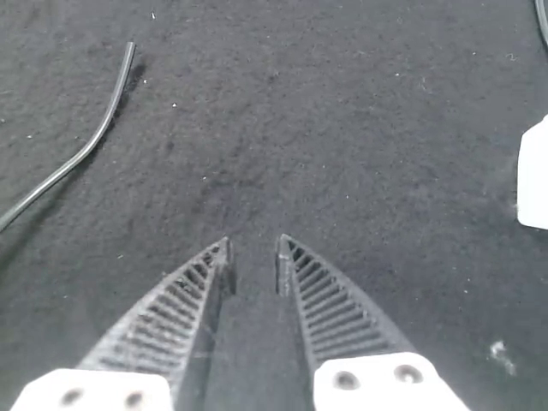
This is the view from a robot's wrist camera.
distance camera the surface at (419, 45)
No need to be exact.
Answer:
about 21 cm
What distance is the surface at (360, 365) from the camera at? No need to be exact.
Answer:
about 8 cm
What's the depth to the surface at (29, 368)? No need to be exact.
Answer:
about 16 cm
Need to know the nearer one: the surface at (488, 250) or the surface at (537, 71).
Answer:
the surface at (488, 250)
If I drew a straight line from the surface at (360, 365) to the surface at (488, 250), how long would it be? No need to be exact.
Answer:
about 13 cm
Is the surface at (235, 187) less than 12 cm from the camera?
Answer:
no
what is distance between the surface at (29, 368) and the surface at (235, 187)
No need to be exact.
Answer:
about 12 cm
